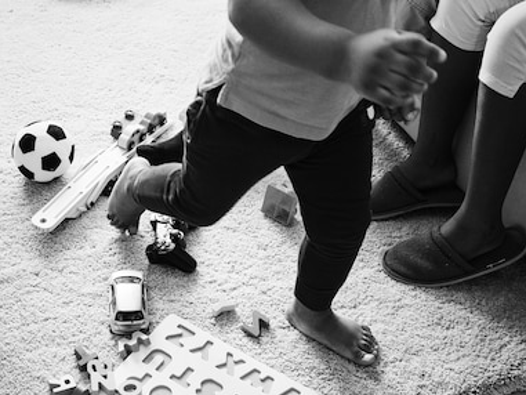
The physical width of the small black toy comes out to 7 cm.
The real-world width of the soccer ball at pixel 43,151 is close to 11 cm.
